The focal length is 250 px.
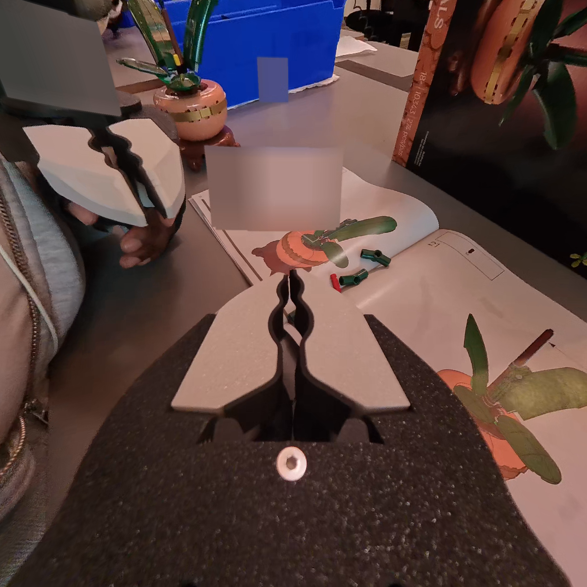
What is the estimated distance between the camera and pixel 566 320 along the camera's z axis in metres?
0.173

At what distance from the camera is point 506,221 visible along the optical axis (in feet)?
0.732

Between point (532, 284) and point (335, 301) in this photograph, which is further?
point (532, 284)

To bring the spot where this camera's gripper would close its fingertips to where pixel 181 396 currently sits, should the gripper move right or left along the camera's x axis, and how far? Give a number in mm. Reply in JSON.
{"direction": "left", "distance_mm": 28}

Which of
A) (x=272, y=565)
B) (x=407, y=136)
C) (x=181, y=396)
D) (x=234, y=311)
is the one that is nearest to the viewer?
(x=272, y=565)

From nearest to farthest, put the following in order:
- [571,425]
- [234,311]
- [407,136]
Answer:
[234,311]
[571,425]
[407,136]

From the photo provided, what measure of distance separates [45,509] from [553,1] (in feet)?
1.337

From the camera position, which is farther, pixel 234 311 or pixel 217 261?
pixel 217 261

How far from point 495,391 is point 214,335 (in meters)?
0.169

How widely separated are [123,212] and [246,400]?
98mm

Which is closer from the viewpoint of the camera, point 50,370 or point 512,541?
point 512,541

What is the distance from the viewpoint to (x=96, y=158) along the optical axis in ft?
0.384

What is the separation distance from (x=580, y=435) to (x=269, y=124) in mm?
464

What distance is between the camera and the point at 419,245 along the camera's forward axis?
8.54 inches

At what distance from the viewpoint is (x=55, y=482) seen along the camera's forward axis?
135mm

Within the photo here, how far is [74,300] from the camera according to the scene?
0.170m

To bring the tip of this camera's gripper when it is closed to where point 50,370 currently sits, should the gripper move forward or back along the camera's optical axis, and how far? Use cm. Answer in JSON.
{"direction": "forward", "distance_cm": 2.9}

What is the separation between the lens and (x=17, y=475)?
12.4 cm

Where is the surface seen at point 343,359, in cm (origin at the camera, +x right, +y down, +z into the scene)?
(1.5, 2.1, 7.6)

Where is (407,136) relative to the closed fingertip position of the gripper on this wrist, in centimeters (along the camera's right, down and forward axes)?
(12.8, -16.4, 13.0)

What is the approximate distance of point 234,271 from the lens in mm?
216

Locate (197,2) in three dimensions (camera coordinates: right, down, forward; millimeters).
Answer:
(-94, -283, 240)

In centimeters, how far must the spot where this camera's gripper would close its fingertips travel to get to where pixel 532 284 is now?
19.4

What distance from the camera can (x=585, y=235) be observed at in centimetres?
18.1

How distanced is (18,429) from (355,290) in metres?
0.217

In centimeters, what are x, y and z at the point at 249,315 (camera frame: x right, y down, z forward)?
(-1.7, 0.8, 9.4)

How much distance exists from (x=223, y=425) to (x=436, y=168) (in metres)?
0.309
